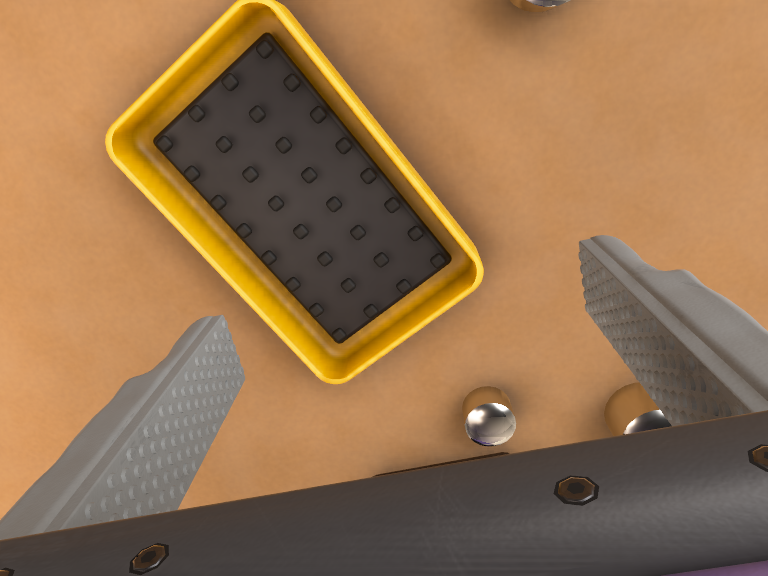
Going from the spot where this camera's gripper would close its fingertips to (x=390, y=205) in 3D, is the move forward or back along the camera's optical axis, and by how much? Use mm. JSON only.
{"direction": "forward", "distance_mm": 232}

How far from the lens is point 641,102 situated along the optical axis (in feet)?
1.32

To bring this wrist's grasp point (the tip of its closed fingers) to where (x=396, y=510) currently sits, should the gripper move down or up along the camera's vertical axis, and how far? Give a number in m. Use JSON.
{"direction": "down", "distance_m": 0.018}

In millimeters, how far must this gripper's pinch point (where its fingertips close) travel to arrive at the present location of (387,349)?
250

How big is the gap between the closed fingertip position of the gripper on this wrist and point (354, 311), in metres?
0.27

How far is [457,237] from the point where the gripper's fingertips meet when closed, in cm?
22.5

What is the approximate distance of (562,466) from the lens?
69 mm

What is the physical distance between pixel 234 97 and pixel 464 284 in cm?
20.5

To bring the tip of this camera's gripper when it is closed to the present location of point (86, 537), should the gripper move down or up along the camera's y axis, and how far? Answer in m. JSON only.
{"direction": "down", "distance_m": 0.025}

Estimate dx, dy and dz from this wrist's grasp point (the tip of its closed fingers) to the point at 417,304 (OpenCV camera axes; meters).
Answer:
(0.020, 0.005, 0.271)

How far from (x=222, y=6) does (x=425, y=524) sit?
1.327ft

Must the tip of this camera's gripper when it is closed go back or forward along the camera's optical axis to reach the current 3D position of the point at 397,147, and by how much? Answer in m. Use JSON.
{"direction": "forward", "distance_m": 0.232}

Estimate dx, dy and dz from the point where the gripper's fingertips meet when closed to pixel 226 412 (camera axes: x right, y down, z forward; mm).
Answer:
(-52, 29, -13)

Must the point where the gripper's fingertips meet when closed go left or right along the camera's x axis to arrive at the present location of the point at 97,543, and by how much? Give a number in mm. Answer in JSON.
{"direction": "left", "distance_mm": 43}

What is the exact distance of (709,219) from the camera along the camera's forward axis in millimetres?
429

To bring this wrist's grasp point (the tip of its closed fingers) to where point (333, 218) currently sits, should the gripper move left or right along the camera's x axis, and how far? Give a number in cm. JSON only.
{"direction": "left", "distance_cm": 4.3}

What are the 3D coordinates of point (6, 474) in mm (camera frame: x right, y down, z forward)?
(-339, 168, 531)

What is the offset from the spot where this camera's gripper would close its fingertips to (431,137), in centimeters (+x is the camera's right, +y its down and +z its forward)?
(2.7, -11.4, 23.0)

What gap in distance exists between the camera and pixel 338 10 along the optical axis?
1.277ft

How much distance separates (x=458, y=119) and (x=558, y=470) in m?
0.37
